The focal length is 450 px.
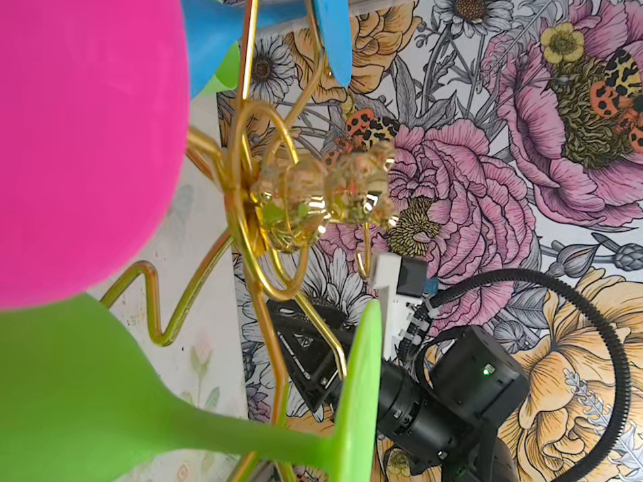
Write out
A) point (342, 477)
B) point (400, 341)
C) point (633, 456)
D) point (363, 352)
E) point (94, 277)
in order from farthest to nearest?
point (633, 456) → point (400, 341) → point (363, 352) → point (342, 477) → point (94, 277)

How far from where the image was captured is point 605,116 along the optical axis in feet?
2.29

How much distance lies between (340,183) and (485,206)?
643 millimetres

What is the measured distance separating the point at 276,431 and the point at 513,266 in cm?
71.1

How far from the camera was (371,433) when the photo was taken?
121 millimetres

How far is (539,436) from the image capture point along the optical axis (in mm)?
711

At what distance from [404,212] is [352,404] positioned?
0.70m

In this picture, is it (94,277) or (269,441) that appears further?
(269,441)

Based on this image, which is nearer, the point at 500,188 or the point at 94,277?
the point at 94,277

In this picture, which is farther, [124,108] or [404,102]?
[404,102]

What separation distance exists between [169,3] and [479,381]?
36.9 cm

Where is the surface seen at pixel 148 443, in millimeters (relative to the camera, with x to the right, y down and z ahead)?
(-37, 41, 96)

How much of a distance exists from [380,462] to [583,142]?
1.941ft

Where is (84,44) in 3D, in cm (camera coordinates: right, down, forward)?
(-3.3, -2.5, 6.7)

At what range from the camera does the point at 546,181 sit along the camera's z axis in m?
0.72

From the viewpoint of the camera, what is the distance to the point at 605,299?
0.69 meters

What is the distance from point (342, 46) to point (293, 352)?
232 mm

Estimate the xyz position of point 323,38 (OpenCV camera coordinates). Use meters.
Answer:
(0.001, -0.085, 0.215)

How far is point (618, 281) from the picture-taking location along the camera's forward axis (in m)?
0.69

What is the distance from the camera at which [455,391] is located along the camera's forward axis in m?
0.39

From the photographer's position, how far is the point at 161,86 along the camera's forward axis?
3.09 inches

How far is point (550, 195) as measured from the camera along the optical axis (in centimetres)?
71.5

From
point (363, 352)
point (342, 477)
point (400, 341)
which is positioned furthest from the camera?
point (400, 341)
